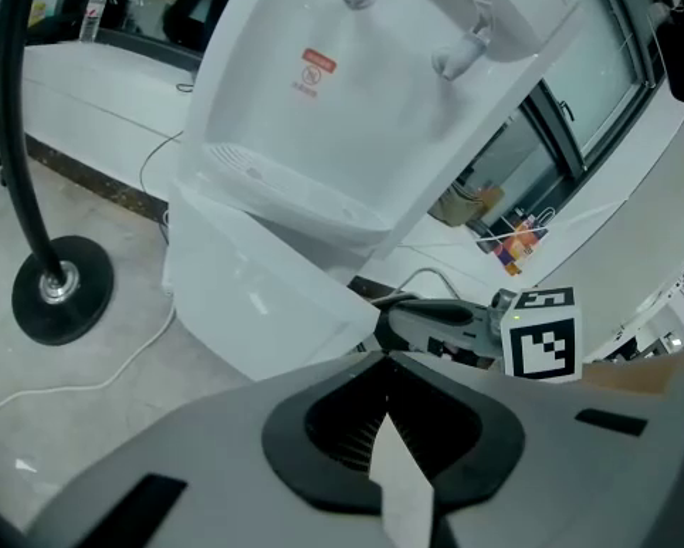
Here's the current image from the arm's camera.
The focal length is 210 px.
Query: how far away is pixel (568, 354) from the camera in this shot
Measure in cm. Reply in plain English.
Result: The depth is 10.8 cm.
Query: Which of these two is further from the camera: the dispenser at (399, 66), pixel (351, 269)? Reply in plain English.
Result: Pixel (351, 269) sits farther back.
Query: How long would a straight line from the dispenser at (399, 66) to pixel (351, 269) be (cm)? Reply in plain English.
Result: I get 31.8 cm.
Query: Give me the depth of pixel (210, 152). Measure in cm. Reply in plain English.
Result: Pixel (210, 152) sits about 18.9 cm away.
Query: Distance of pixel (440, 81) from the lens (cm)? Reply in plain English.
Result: Depth: 15.7 cm.
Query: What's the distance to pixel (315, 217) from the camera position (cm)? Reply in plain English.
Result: Maybe 21.9 cm.
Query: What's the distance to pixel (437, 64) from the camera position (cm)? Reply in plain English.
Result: Looks like 14.3 cm.
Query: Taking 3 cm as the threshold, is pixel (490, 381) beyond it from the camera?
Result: Yes
